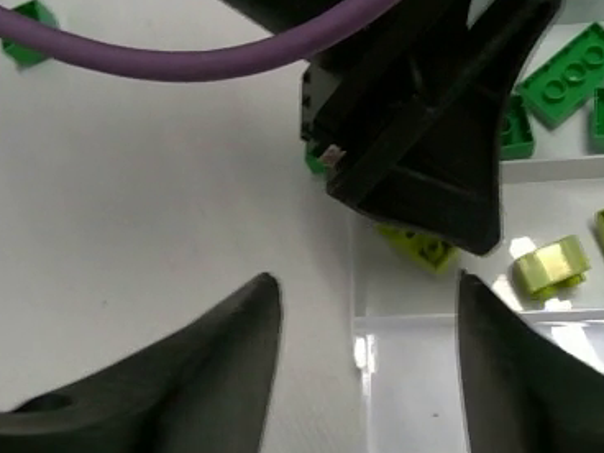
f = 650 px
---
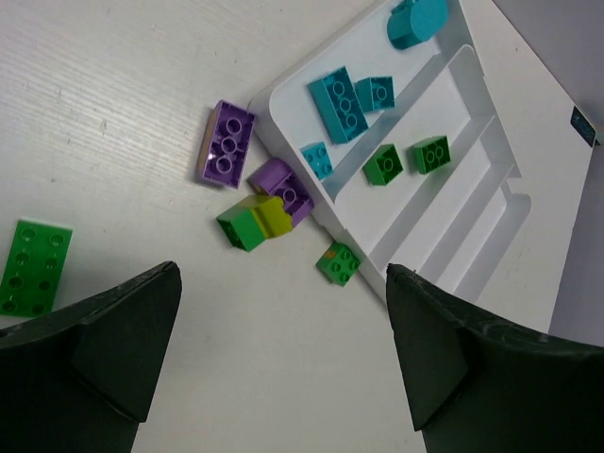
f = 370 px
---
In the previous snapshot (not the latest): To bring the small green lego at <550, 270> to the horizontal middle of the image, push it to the left.
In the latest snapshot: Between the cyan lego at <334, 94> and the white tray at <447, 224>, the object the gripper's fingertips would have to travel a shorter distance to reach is the cyan lego.
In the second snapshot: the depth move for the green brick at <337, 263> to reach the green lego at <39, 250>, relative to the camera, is closer
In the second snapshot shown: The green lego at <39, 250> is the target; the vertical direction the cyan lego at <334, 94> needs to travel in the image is down.
